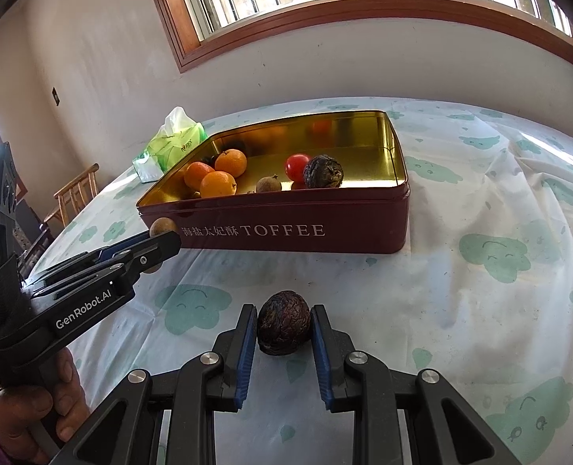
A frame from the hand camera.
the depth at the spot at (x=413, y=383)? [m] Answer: Roughly 0.062 m.
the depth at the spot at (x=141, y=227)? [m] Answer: Roughly 0.276 m.
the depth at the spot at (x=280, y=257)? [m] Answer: Roughly 0.177 m.
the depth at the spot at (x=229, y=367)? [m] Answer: Roughly 0.071 m.
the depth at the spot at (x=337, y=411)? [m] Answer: Roughly 0.061 m.
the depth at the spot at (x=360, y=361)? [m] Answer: Roughly 0.073 m.
